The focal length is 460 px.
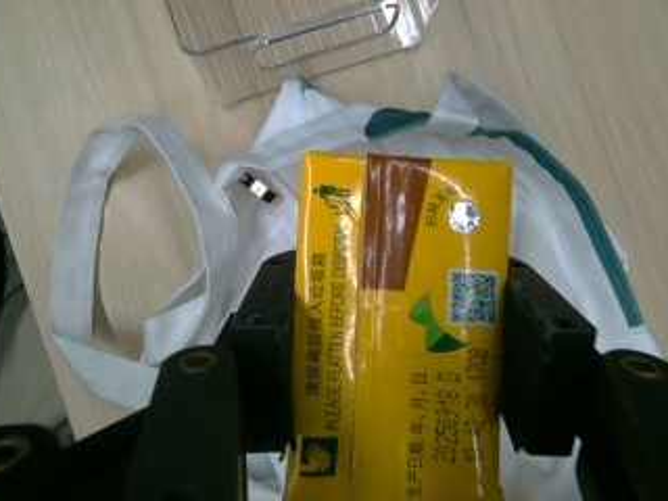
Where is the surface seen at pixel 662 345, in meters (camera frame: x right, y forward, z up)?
(0.234, 0.314, -0.068)

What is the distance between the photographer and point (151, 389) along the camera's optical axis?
0.800 feet

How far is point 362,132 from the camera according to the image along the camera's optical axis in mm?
241

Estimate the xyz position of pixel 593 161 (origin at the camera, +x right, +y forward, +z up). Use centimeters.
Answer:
(18.6, 31.8, 6.4)

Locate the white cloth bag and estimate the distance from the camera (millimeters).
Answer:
(163, 272), 298 millimeters

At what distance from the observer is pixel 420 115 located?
0.238 metres

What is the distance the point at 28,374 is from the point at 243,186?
0.847ft

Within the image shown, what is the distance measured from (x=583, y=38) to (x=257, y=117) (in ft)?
0.795

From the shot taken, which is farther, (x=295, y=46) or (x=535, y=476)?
(x=295, y=46)

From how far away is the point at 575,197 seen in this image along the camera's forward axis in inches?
9.57

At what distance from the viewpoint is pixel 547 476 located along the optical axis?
0.252 metres

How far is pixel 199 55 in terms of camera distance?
30.5 centimetres

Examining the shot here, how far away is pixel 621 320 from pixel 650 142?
0.162m

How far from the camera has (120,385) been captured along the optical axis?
0.247 metres

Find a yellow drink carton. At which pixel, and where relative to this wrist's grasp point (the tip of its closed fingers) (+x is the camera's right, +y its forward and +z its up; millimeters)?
(401, 322), offset (-1, -41, -5)

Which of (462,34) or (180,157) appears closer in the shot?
(180,157)

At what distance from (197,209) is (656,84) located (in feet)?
1.101

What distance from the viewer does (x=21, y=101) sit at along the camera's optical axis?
0.299m

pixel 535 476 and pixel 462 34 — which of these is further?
pixel 462 34
